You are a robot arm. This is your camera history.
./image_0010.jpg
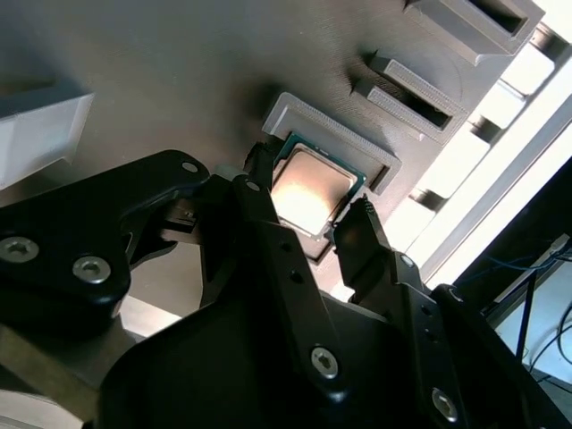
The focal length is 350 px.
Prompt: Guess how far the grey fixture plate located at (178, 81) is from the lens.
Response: 14.3 centimeters

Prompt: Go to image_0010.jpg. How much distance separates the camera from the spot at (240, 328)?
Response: 7.1 centimeters

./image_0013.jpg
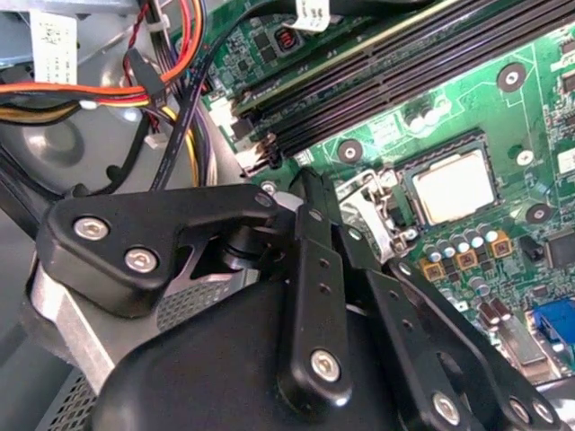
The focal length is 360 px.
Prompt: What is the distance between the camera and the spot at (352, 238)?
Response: 12.3 centimeters

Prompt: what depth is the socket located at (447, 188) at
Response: 17.1 centimeters

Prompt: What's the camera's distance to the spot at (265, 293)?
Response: 8.2 centimeters

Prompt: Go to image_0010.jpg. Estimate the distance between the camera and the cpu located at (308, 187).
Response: 14.8 centimeters

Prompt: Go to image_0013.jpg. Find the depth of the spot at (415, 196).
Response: 17.4 centimeters

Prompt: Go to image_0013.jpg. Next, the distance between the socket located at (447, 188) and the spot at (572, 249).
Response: 8.8 centimeters

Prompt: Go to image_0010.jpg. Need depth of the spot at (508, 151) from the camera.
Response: 16.3 centimeters

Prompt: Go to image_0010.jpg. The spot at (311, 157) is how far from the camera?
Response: 14.3 centimeters

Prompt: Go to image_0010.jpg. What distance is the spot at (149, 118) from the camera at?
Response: 14.9 centimeters

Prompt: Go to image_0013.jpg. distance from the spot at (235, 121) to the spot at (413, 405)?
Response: 11.5 centimeters

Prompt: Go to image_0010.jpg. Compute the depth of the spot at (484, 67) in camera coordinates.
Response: 14.0 centimeters

